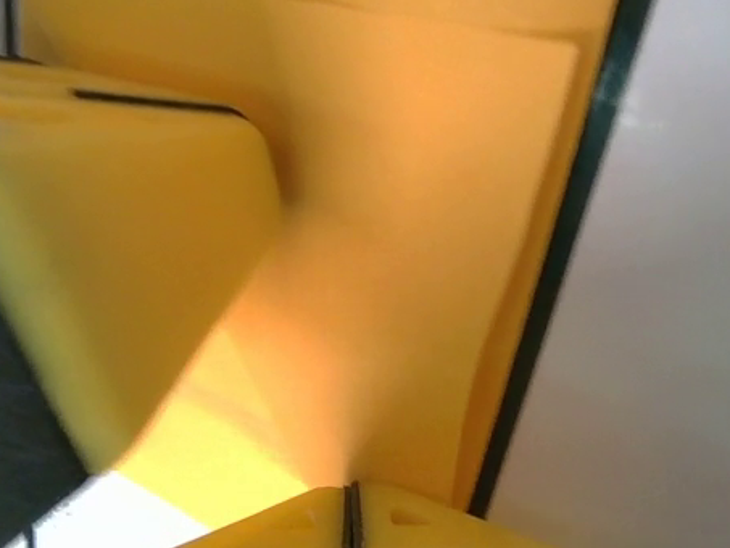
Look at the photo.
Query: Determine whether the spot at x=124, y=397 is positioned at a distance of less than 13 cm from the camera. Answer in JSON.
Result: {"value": true}
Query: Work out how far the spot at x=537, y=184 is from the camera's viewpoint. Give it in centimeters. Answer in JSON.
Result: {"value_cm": 7.3}
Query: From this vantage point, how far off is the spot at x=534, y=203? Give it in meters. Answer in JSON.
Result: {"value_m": 0.074}
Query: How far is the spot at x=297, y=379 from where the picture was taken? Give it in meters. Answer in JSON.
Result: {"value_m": 0.098}
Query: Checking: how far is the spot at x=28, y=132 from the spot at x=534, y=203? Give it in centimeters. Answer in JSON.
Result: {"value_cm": 5.3}
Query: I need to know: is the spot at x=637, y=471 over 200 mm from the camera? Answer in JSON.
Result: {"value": false}
